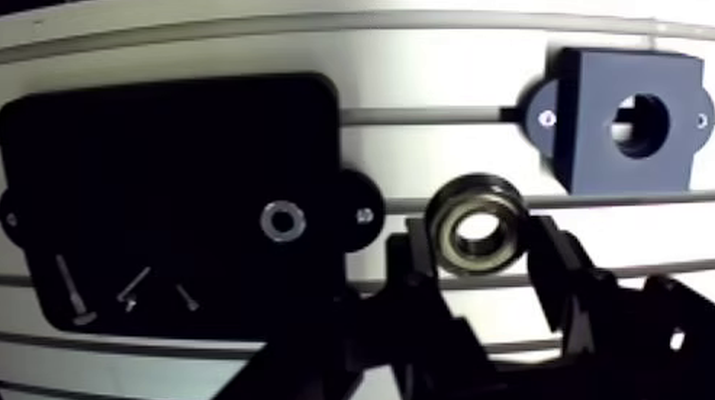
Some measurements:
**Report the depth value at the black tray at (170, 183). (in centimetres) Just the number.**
29.4

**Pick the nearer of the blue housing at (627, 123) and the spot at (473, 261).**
spot at (473, 261)

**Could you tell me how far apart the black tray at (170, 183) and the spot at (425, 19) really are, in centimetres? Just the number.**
16.2

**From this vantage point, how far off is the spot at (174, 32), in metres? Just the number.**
0.275

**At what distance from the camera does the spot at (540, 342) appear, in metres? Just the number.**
0.340

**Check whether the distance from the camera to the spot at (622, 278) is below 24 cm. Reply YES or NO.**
NO

